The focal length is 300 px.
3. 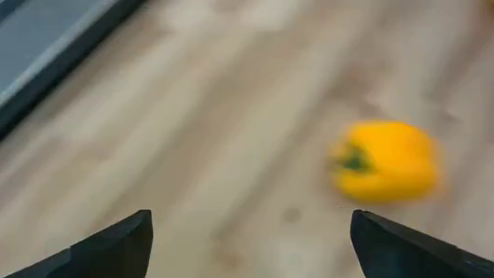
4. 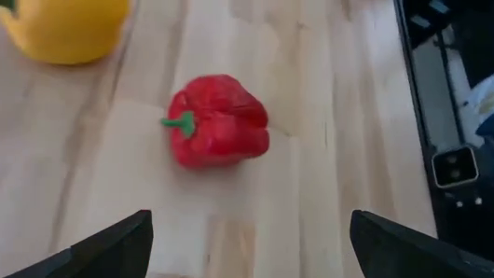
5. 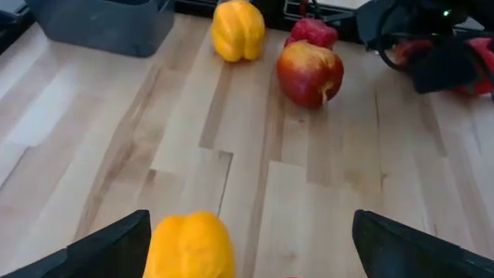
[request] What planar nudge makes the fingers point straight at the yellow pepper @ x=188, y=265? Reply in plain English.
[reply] 37 millimetres to the left and 80 millimetres down in the end effector's frame.
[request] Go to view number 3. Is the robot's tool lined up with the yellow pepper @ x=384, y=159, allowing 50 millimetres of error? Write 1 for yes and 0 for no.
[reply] 0
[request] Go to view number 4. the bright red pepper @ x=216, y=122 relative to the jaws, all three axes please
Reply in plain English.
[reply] Move 17 millimetres to the left, 17 millimetres up and 101 millimetres forward.
